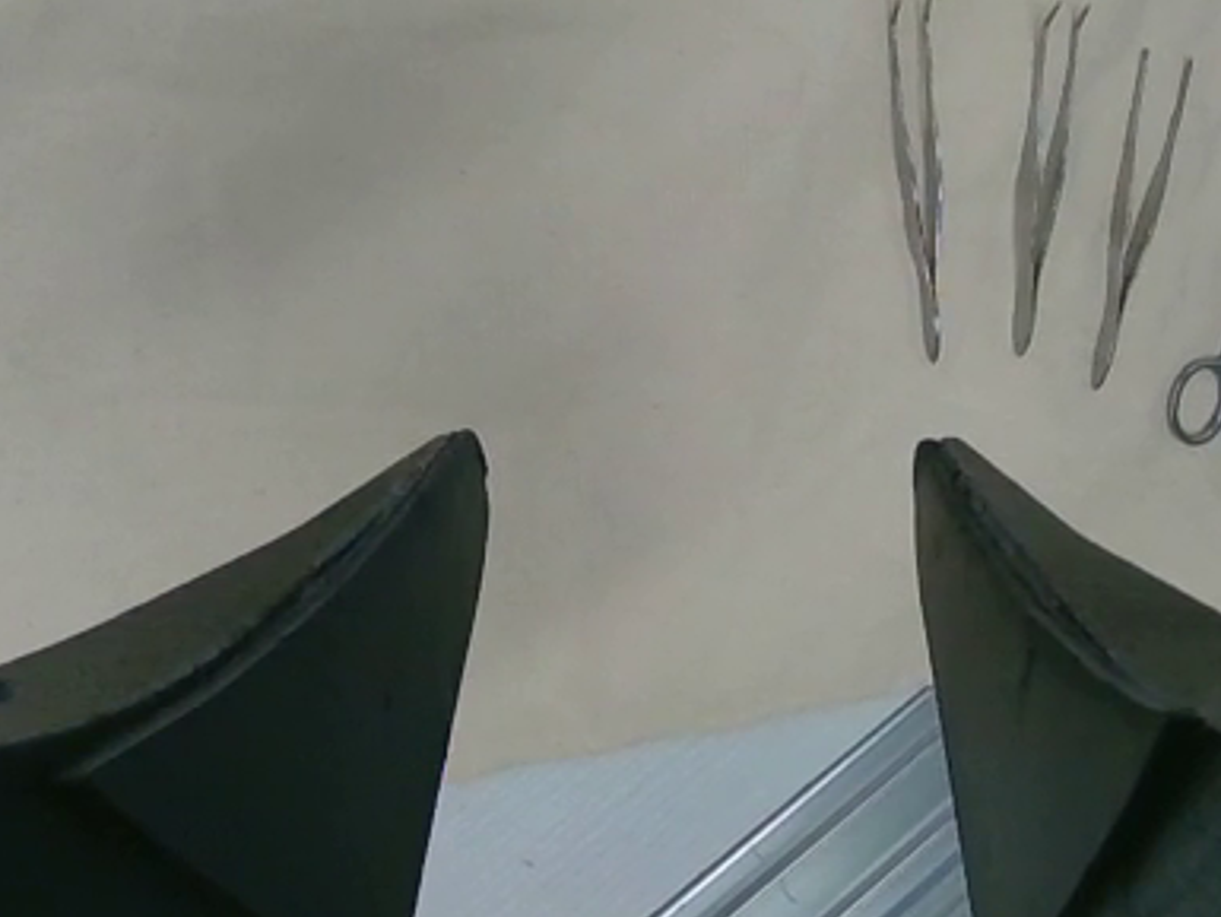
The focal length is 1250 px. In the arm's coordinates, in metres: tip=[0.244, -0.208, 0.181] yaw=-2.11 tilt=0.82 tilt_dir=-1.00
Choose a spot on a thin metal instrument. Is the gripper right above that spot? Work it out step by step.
Thin metal instrument: at (1127, 223)
Where the gripper would land: (442, 280)
Gap right in the picture ~ 0.205 m
Gap up in the picture ~ 0.005 m
Picture right, in the arm's axes = (cos(yaw), sin(yaw)) = (cos(-2.11), sin(-2.11)) = (-0.513, -0.858)
Picture up, in the arm's axes = (-sin(yaw), cos(yaw)) = (0.858, -0.513)
Move = gap right * picture right + gap up * picture up = 0.205 * (-0.513, -0.858) + 0.005 * (0.858, -0.513) = (-0.101, -0.178) m
New position = tip + move = (0.244, -0.208) + (-0.101, -0.178) = (0.143, -0.386) m
Length of the move = sqrt((-0.101)**2 + (-0.178)**2) = 0.205 m
Lined up (within 0.02 m)? 0.205 >= 0.02, so no
